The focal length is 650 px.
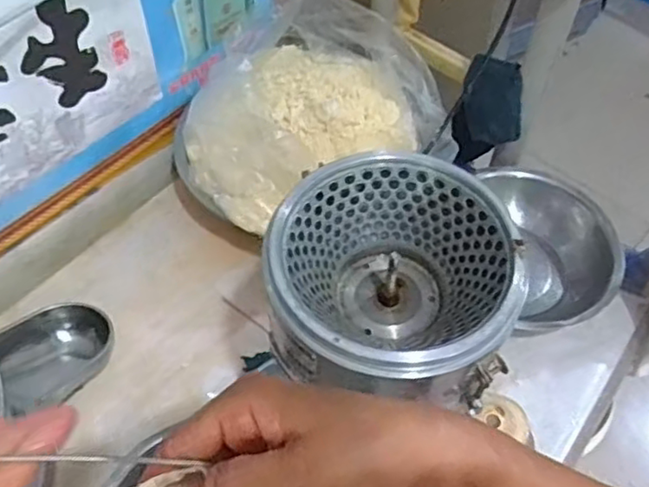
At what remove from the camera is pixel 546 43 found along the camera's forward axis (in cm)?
97.7

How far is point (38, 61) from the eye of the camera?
2.947 ft

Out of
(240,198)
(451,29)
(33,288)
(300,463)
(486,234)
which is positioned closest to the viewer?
(300,463)

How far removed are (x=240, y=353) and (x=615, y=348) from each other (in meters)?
0.587

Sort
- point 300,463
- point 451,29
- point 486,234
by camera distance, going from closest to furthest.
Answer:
1. point 300,463
2. point 486,234
3. point 451,29

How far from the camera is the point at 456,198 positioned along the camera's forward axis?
2.130ft

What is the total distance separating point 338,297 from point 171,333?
0.441 m

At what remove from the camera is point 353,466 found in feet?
0.914

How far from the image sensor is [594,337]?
1004 mm

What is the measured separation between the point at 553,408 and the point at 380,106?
54.0 cm

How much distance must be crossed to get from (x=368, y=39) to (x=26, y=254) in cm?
67.3

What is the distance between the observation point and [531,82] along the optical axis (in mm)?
1031

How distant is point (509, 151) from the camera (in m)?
1.140

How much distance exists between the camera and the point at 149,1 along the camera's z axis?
98.1 centimetres

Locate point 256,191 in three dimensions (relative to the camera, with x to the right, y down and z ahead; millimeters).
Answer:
(-100, -78, 963)

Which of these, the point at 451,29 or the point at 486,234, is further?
the point at 451,29

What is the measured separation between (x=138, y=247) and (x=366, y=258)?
1.826 feet

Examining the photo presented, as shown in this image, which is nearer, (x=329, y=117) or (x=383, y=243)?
(x=383, y=243)

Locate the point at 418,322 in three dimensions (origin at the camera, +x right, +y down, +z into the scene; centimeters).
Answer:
(9.8, 8.1, 67.0)

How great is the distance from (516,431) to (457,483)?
0.677 metres

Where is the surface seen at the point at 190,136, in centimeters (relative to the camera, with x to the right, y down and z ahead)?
(-21.2, -17.0, 103.8)

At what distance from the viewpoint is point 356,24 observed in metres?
1.136

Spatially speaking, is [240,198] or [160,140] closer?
[240,198]
